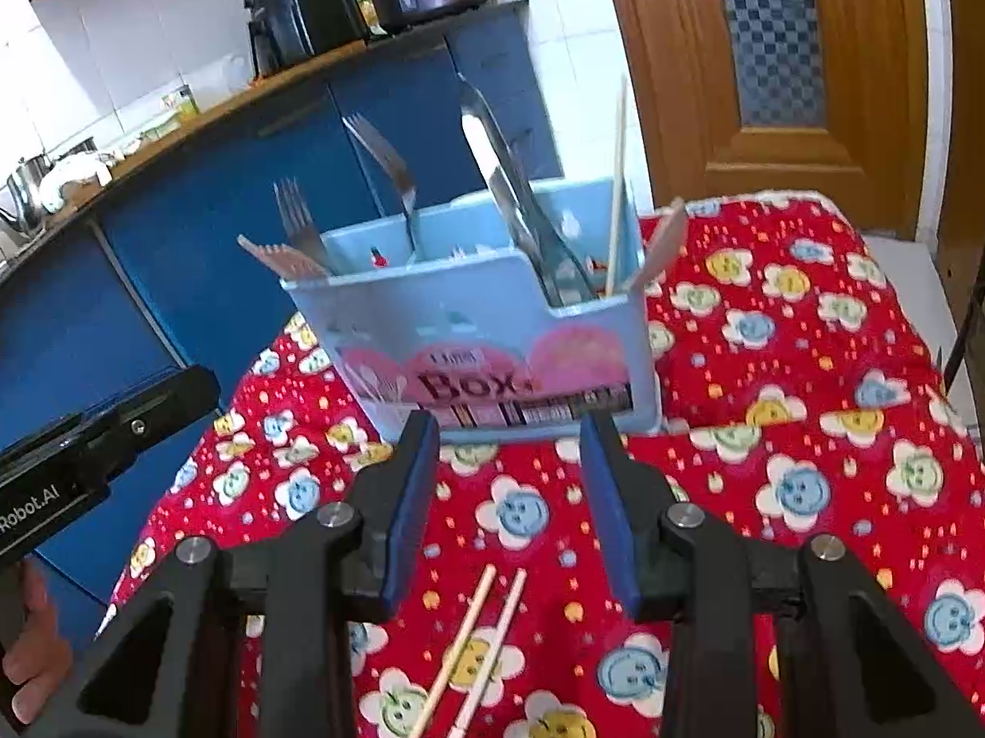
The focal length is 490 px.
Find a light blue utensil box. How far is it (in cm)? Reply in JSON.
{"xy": [458, 338], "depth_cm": 23.6}
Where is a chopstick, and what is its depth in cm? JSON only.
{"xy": [489, 571], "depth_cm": 21.9}
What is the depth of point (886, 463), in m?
0.187
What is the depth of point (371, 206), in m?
0.886
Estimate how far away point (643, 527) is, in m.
0.078
